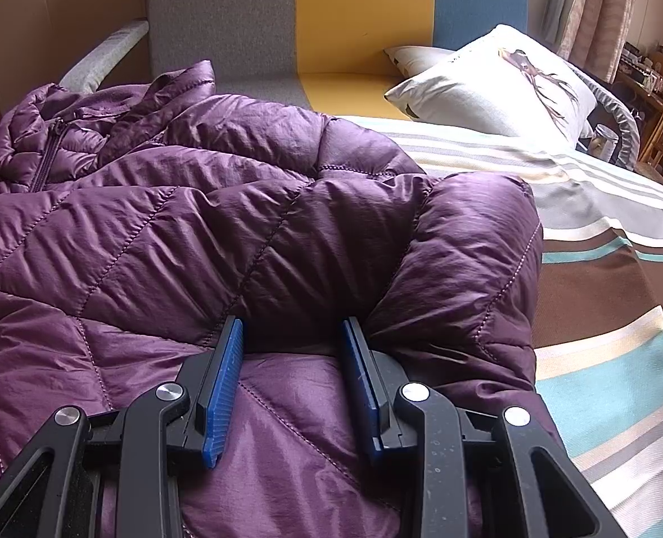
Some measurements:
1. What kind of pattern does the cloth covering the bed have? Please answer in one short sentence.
It has stripes in colours such as white, grey, brown and teal.
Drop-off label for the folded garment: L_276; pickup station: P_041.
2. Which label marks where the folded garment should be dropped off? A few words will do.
L_276
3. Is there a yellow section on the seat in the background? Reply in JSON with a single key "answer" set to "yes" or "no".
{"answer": "yes"}
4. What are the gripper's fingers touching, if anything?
A purple quilted jacket
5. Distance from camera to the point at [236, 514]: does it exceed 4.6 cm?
Yes
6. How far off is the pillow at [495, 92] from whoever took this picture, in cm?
48.9 cm
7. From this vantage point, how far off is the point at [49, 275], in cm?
11.9 cm
